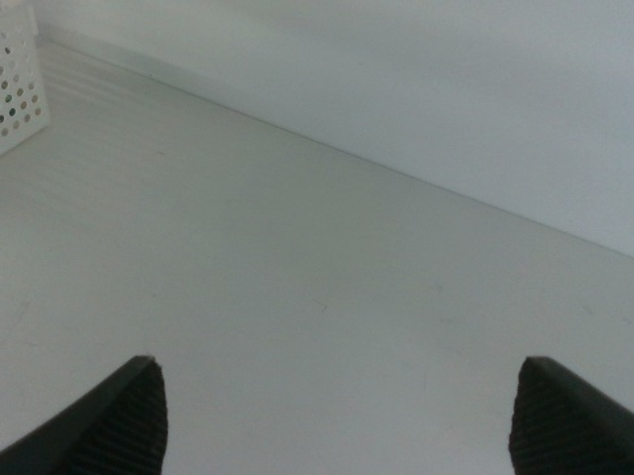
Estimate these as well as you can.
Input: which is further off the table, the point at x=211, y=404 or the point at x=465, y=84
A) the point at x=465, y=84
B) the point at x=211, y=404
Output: A
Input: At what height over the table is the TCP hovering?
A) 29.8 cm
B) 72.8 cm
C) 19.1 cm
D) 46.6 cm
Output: A
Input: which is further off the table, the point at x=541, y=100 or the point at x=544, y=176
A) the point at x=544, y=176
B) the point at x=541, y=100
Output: B
